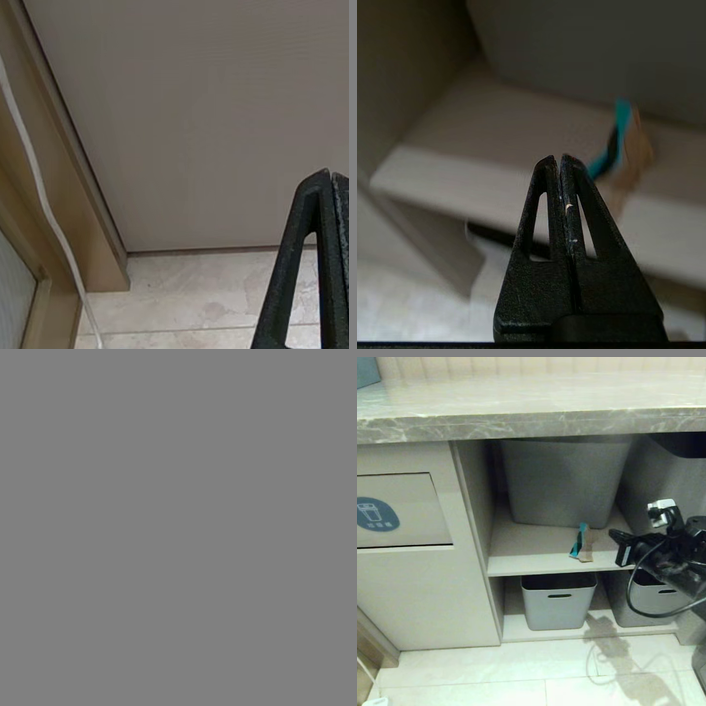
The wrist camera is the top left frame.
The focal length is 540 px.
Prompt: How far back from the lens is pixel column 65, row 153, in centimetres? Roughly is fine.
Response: 63 centimetres

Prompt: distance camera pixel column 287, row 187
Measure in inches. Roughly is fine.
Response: 28 inches

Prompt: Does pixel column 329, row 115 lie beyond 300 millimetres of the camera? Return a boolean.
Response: true

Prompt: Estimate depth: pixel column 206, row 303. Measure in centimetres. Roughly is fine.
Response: 80 centimetres

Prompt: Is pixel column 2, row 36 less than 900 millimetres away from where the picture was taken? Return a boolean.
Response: true

